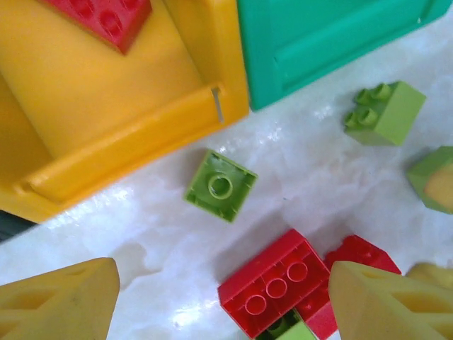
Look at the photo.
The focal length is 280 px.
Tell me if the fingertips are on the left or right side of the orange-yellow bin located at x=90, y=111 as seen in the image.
Right
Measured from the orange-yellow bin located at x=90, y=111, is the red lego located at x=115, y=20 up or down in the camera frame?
Up
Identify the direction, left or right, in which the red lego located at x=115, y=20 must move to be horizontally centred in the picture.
Right
